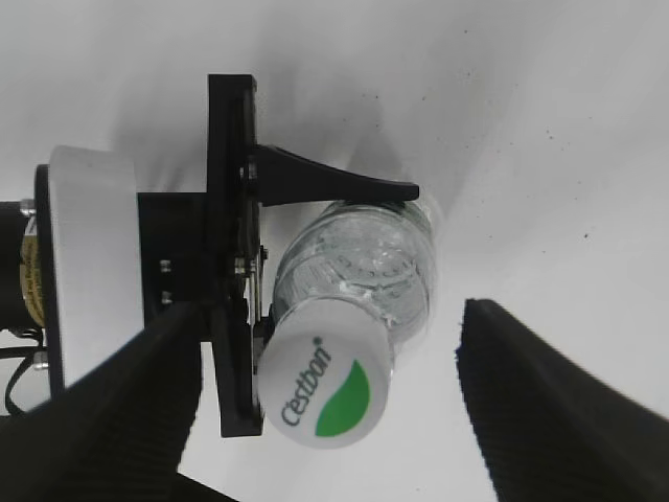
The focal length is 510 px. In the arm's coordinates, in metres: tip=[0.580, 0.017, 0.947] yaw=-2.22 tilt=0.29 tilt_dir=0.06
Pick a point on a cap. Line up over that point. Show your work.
Cap: pixel (326, 388)
Where the gripper would land: (332, 339)
Error right in the image ≈ -0.001 m
Error up in the image ≈ -0.009 m
Image right, in the arm's axes = (cos(yaw), sin(yaw)) = (cos(-2.22), sin(-2.22)) = (-0.605, -0.797)
Image up, in the arm's axes = (-sin(yaw), cos(yaw)) = (0.797, -0.605)
Move = error right · image right + error up · image up = -0.001 · (-0.605, -0.797) + (-0.009) · (0.797, -0.605) = (-0.007, 0.006) m
Goal = tip + move = (0.580, 0.017) + (-0.007, 0.006) = (0.573, 0.023) m
Distance to move = √((-0.007)² + 0.006²) = 0.009 m
Lined up already (within 0.02 m)? 0.009 < 0.02, so yes
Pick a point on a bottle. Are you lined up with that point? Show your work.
Bottle: pixel (361, 260)
Where the gripper would land: (332, 339)
Error right in the image ≈ 0.000 m
Error up in the image ≈ 0.005 m
Image right, in the arm's axes = (cos(yaw), sin(yaw)) = (cos(-2.22), sin(-2.22)) = (-0.605, -0.797)
Image up, in the arm's axes = (-sin(yaw), cos(yaw)) = (0.797, -0.605)
Move = error right · image right + error up · image up = 0.000 · (-0.605, -0.797) + 0.005 · (0.797, -0.605) = (0.004, -0.003) m
Goal = tip + move = (0.580, 0.017) + (0.004, -0.003) = (0.584, 0.014) m
Distance to move = √(0.004² + (-0.003)²) = 0.005 m
Lined up (within 0.02 m)? 0.005 < 0.02, so yes
